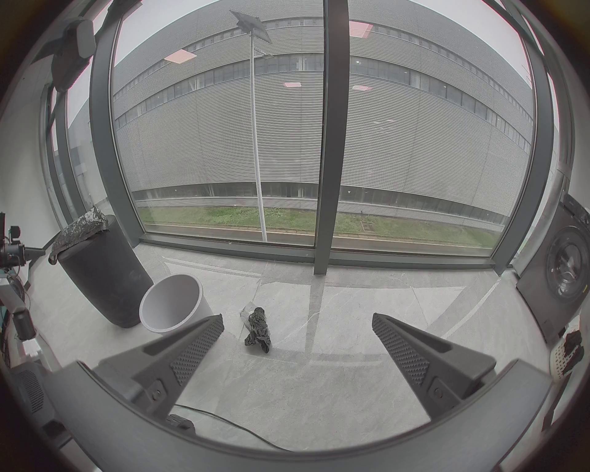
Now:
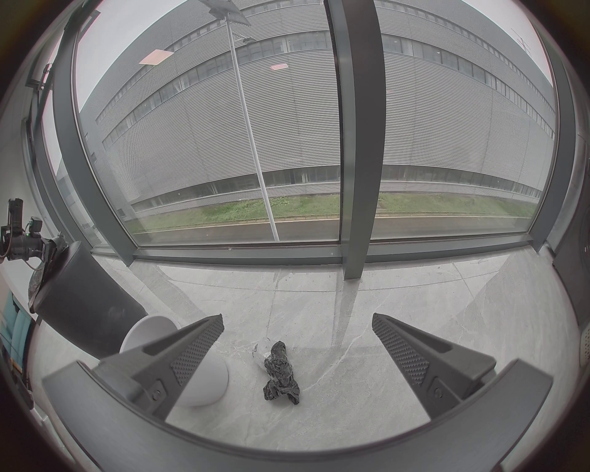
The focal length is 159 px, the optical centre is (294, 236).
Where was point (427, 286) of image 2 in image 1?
[377, 286]
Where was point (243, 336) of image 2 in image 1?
[233, 305]
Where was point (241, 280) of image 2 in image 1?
[235, 267]
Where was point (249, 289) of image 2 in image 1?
[241, 274]
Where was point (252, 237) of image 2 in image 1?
[247, 236]
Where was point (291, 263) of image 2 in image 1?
[275, 258]
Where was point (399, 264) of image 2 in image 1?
[357, 267]
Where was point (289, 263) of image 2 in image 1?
[274, 258]
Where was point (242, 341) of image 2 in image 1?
[232, 308]
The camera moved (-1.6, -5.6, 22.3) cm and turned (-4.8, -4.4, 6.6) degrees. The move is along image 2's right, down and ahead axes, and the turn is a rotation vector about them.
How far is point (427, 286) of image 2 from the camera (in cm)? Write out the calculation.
Same point in image 1: (377, 286)
Lens distortion: too large to triangulate
Estimated depth ≈ 47.8 cm
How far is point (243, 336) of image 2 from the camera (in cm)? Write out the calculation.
Same point in image 1: (233, 305)
Lens distortion: too large to triangulate
Estimated depth ≈ 45.8 cm
